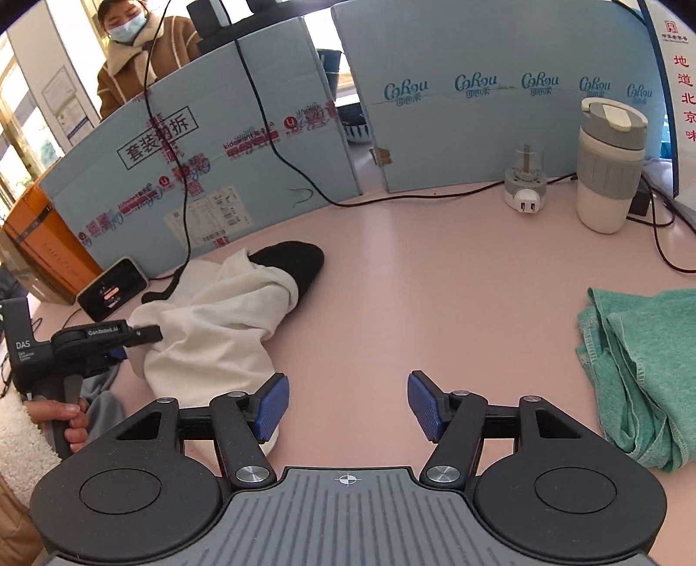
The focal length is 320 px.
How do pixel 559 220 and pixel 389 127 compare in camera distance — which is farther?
pixel 389 127

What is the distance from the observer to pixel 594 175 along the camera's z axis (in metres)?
0.254

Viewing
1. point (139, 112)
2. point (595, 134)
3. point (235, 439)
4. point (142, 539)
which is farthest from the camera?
point (139, 112)

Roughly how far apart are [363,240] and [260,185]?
0.560ft

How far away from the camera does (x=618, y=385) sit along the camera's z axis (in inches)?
6.93

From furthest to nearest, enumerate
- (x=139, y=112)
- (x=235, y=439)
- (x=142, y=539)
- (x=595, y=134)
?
(x=139, y=112)
(x=595, y=134)
(x=235, y=439)
(x=142, y=539)

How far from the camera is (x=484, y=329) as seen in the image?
27.7 cm

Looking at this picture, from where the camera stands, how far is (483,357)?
260 millimetres

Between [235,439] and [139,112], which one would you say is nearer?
[235,439]

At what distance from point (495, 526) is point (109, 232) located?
58.5 centimetres

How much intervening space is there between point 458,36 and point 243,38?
250 millimetres

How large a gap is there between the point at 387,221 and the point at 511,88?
0.807 ft

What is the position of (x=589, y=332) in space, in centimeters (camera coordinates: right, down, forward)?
(20.5, 2.7, 22.2)

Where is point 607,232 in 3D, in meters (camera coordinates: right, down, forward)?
(0.309, -0.081, 0.293)

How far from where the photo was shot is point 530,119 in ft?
1.070

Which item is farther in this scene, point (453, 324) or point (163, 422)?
point (453, 324)

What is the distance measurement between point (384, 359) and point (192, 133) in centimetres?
36.9

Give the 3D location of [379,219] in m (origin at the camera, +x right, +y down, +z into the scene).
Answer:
(0.040, -0.107, 0.421)

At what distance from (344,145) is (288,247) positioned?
0.159 m

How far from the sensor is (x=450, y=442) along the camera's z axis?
2.62 inches

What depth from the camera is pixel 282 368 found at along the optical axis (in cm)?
31.2

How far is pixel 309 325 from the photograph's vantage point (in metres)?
0.339

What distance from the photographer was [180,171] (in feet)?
1.271
